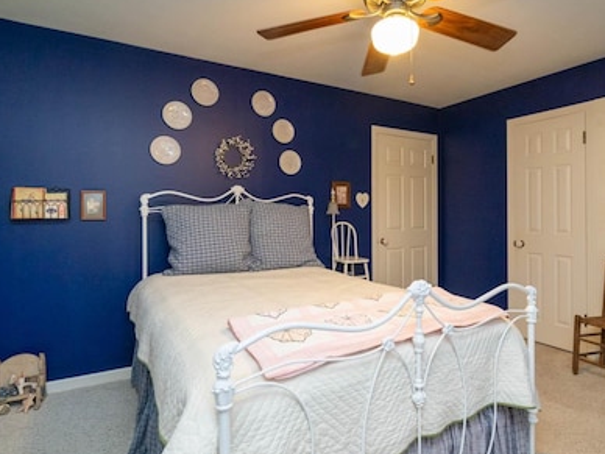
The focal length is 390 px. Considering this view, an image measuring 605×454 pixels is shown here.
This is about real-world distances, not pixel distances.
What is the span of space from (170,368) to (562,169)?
346 centimetres

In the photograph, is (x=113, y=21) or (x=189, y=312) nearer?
(x=189, y=312)

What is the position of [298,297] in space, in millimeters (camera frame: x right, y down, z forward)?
(-12, 355, 2049)

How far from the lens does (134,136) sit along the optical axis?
9.70ft

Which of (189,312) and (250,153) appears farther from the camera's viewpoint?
(250,153)

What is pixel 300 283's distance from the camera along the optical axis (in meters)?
2.44

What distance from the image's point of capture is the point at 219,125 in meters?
3.24

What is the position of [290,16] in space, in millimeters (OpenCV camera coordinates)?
(-65, -1305, 2386)

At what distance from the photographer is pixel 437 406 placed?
1.41 metres

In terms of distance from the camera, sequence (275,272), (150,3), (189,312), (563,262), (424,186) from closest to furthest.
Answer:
(189,312) → (150,3) → (275,272) → (563,262) → (424,186)

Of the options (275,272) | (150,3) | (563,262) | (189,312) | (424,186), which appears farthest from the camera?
(424,186)

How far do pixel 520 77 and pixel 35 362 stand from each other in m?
4.33

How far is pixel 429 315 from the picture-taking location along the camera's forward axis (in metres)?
1.50

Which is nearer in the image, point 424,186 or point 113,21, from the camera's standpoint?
point 113,21

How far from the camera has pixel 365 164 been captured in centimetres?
395

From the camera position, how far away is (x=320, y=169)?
146 inches

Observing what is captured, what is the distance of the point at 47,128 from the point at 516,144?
3.87 m

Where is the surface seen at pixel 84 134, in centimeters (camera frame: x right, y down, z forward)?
(-150, -65, 281)

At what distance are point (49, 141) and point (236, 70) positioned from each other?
1464 mm

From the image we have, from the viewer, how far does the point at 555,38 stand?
2.61m

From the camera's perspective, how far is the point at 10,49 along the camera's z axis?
2.59 meters

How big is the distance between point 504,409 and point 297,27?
1.91 metres

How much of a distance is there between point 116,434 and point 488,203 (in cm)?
367
